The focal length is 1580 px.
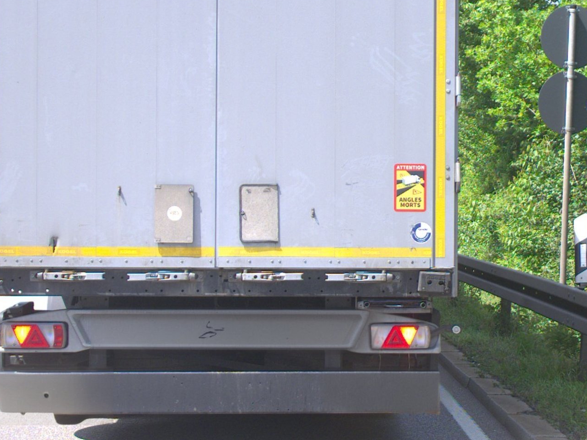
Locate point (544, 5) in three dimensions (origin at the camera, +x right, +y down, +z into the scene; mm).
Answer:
(4957, -4228, 31091)

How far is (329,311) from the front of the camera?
34.3 ft

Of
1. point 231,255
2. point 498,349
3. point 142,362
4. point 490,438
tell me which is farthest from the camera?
point 498,349

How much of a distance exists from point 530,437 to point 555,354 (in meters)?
4.20

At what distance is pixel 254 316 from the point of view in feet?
40.7

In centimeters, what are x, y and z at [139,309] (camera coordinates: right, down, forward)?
(-100, 58, 1030)

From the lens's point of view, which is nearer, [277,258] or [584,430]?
[277,258]

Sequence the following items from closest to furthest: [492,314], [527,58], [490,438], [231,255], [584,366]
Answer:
1. [231,255]
2. [490,438]
3. [584,366]
4. [492,314]
5. [527,58]

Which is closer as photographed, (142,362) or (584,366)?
(142,362)

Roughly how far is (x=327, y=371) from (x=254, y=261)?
1284 millimetres

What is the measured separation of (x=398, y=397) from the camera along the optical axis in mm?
8315

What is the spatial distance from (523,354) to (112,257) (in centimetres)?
647

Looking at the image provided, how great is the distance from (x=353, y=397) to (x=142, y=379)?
1.45 m

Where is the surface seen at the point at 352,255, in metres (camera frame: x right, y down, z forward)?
(0.31, 0.18, 8.17)

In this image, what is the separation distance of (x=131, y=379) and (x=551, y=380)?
152 inches

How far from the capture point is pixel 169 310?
1173 cm

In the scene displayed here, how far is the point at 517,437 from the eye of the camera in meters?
9.97

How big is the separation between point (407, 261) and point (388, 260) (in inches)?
4.0

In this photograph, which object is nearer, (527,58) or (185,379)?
(185,379)

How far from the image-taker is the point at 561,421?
9.94m

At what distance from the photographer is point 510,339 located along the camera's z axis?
14.9 meters

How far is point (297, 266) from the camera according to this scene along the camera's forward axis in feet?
27.2

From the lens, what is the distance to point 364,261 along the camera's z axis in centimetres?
817
